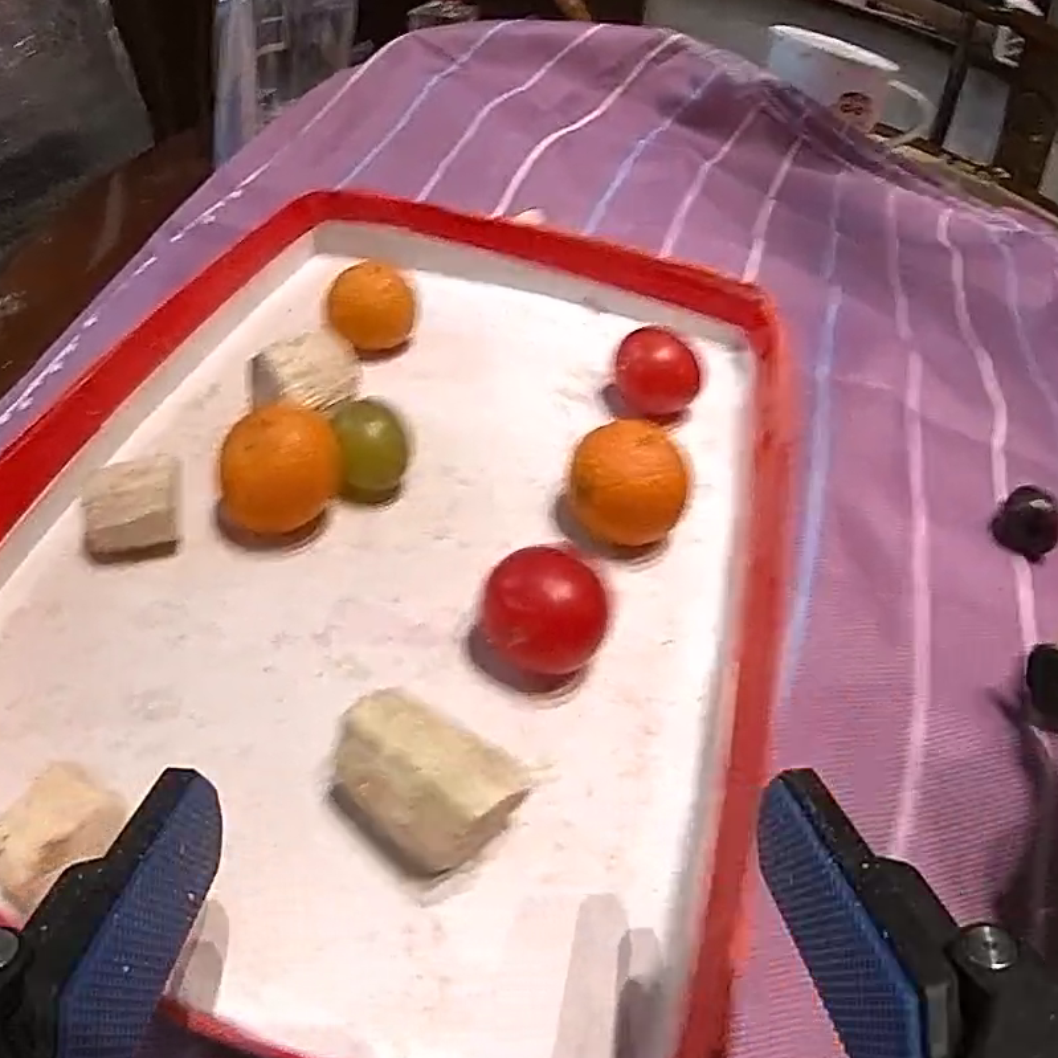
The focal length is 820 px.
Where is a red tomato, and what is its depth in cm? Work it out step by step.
Pixel: (542, 607)
Opposite edges: (493, 571), (596, 648)
Apparent span = √((596 - 493)² + (648 - 571)²) = 129 px
Actual span ≈ 3.0 cm
Distance = focal length × actual span / apparent span = 820 × 3.0 / 129 = 19.1 cm
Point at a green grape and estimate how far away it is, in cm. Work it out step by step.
Pixel: (372, 434)
Opposite edges: (366, 400), (382, 499)
Apparent span = √((382 - 366)² + (499 - 400)²) = 100 px
Actual span ≈ 2.9 cm
Distance = focal length × actual span / apparent span = 820 × 2.9 / 100 = 23.8 cm
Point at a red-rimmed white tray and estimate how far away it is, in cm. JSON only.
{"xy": [548, 989], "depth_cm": 14.8}
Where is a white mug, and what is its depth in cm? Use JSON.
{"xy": [828, 69], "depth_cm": 47.7}
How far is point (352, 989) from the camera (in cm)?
14.4
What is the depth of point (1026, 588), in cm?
24.6
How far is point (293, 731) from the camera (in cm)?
18.3
